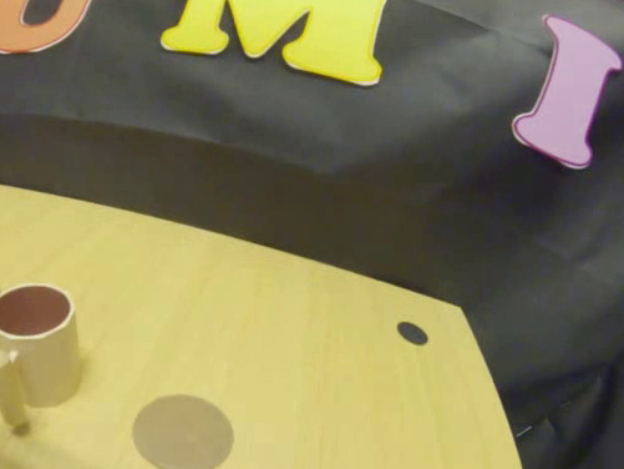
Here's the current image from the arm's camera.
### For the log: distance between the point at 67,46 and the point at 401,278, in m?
0.805

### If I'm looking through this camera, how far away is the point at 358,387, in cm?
43.3

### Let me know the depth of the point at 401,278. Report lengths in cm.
71.8

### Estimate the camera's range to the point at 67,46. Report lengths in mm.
593

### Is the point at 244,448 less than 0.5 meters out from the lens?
Yes.

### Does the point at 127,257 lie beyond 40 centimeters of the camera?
Yes.

